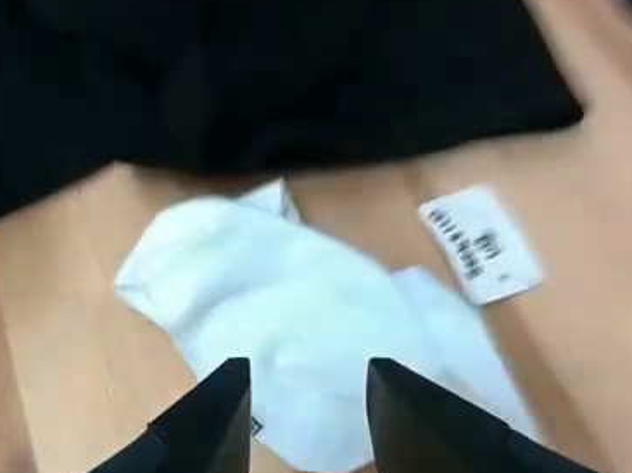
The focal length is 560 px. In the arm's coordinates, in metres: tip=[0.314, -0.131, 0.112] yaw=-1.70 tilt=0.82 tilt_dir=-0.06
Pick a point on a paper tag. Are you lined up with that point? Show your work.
Paper tag: pixel (477, 232)
Going straight down, the gripper lands at: (310, 468)
Offset right in the image ≈ 0.072 m
Offset up in the image ≈ 0.091 m
Image right, in the arm's axes = (cos(yaw), sin(yaw)) = (cos(-1.70), sin(-1.70)) = (-0.129, -0.992)
Image up, in the arm's axes = (-sin(yaw), cos(yaw)) = (0.992, -0.129)
Move = offset right · image right + offset up · image up = 0.072 · (-0.129, -0.992) + 0.091 · (0.992, -0.129) = (0.081, -0.083) m
Goal = tip + move = (0.314, -0.131) + (0.081, -0.083) = (0.395, -0.214) m
Length of the move = √(0.081² + (-0.083)²) = 0.116 m
Lined up (within 0.02 m)? 0.116 ≥ 0.02, so no
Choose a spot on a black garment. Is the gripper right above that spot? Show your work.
Black garment: pixel (214, 75)
Going straight down, the gripper lands at: (310, 468)
Offset right in the image ≈ -0.029 m
Offset up in the image ≈ 0.137 m
Image right, in the arm's axes = (cos(yaw), sin(yaw)) = (cos(-1.70), sin(-1.70)) = (-0.129, -0.992)
Image up, in the arm's axes = (-sin(yaw), cos(yaw)) = (0.992, -0.129)
Move = offset right · image right + offset up · image up = -0.029 · (-0.129, -0.992) + 0.137 · (0.992, -0.129) = (0.140, 0.011) m
Goal = tip + move = (0.314, -0.131) + (0.140, 0.011) = (0.454, -0.120) m
Length of the move = √(0.140² + 0.011²) = 0.140 m
Lined up (within 0.02 m)? 0.140 ≥ 0.02, so no
